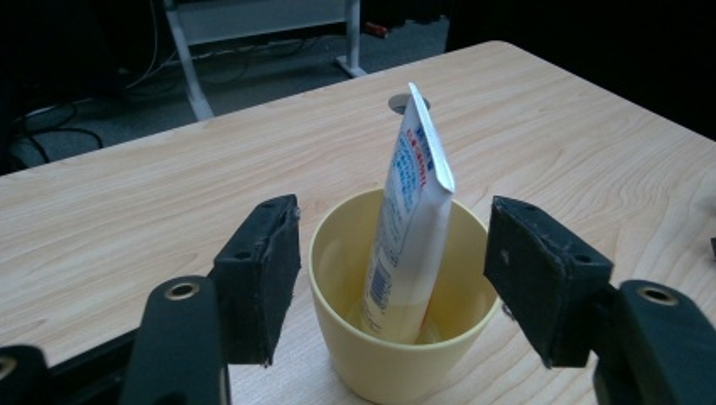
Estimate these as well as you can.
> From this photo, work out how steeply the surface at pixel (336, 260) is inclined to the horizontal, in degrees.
84
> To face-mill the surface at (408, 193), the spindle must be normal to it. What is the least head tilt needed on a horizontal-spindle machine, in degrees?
21
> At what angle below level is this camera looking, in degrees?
46
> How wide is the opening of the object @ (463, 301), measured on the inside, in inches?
3.2
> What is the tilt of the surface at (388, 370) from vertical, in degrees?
4
